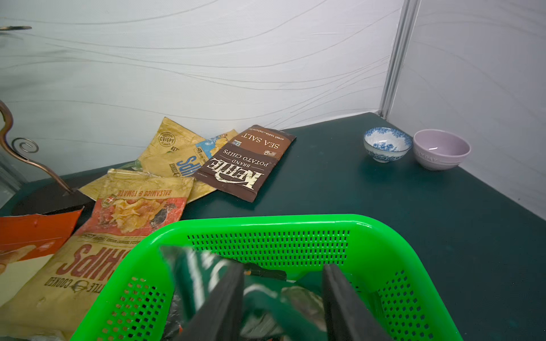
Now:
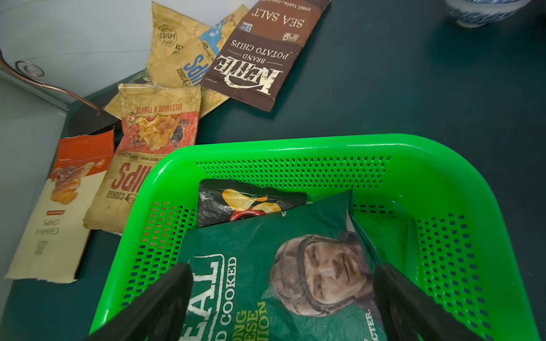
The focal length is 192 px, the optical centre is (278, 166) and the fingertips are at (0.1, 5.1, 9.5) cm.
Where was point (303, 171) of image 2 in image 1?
[280, 246]
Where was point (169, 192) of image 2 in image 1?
[150, 267]
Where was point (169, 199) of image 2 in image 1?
[146, 275]
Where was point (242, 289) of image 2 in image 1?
out of view
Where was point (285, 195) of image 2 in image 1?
[267, 271]
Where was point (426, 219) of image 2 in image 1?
[383, 286]
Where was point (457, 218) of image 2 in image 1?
[401, 274]
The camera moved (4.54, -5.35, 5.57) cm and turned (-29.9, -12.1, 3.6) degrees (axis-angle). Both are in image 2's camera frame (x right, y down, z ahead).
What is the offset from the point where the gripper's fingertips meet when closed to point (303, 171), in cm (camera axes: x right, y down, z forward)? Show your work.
Match in image 1: (280, 246)
Lens distortion: small, but non-square pixels can throw off triangulation
Depth ≈ 24.7 cm
Right of the camera = (x - centre x) * depth / focal length = (303 - 278) * 24.7 / 192 = 3.2 cm
Down from the camera = (y - centre y) * depth / focal length = (171 - 166) * 24.7 / 192 = 0.6 cm
From the fingertips = (right, down, depth) - fingertips = (3.2, 0.6, 24.7) - (0.1, 5.1, 9.5) = (3.1, -4.5, 15.2) cm
Would the fingertips close on that exact spot? no
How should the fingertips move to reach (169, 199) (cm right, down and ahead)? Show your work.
Match in image 1: (146, 275)
Lens distortion: small
Without the rotation = (146, 275) rotated by (29.9, 12.1, -3.6) degrees = (214, 165)
Parallax in x = 214 - 169 = 45 px
Pixels from centre = 214 - 278 = -64 px
Depth = (focal length * move right - pixels from centre * move ahead) / parallax = (192 * 4.54 - (-64) * 5.57) / 45 = (871.68 - (-356.48)) / 45 = 1228.16 / 45 = 27.3 cm
Right of the camera ≈ -15.7 cm
Down from the camera ≈ 4.4 cm
From the fingertips = (right, down, depth) - fingertips = (-15.7, 4.4, 27.3) - (0.1, 5.1, 9.5) = (-15.8, -0.7, 17.8) cm
Would the fingertips close on that exact spot? no
